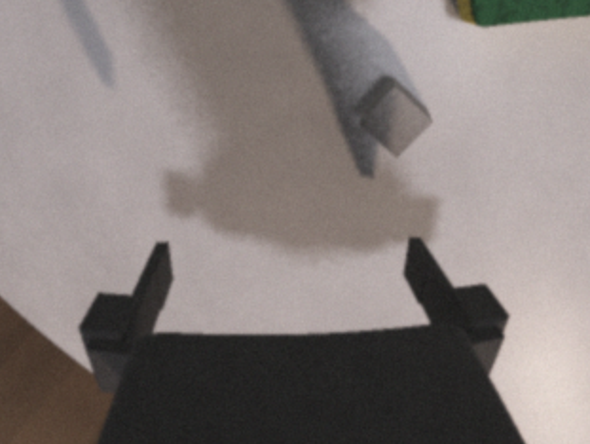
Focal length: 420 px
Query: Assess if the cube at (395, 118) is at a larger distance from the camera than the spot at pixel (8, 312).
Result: No
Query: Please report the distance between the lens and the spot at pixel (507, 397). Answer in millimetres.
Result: 274 millimetres
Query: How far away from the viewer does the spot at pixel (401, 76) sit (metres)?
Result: 0.180 metres
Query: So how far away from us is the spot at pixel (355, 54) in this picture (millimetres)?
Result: 178 millimetres
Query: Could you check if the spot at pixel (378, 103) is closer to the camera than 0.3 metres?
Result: Yes
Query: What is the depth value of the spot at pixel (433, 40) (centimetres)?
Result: 16.8 centimetres
